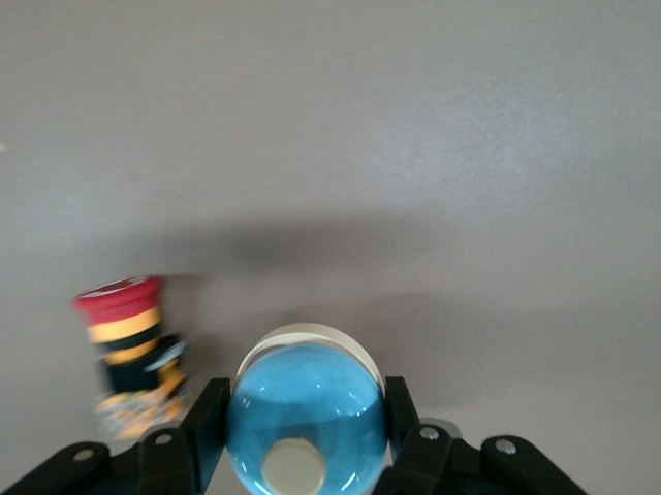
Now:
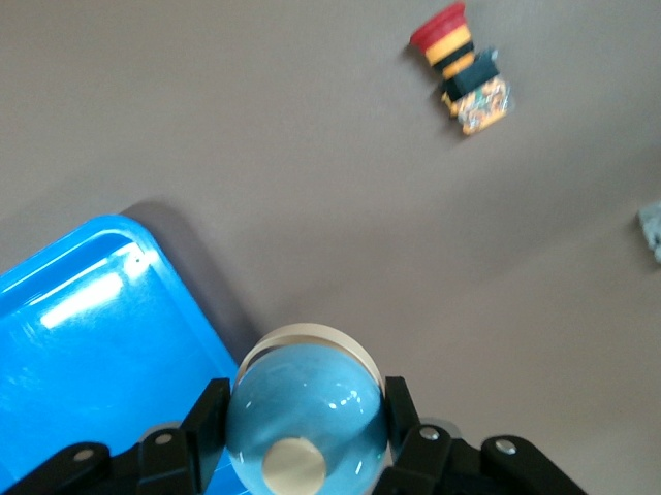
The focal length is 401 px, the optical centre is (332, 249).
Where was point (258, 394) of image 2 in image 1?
moved
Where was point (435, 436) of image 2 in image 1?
on the gripper
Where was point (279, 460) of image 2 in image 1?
moved
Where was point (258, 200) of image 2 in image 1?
out of view
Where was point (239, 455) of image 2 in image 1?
moved
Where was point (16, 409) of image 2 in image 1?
out of view
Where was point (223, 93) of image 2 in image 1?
out of view
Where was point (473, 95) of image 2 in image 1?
[121, 398]
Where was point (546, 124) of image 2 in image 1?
hidden
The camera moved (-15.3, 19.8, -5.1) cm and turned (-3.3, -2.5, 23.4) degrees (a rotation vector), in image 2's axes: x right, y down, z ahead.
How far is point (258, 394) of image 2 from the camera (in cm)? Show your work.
Same point in image 1: it moved, so can't triangulate
Estimated depth ≈ 13.3 cm
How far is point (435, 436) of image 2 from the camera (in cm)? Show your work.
Same point in image 1: it moves with the camera, so can't triangulate
Estimated depth ≈ 11.0 cm
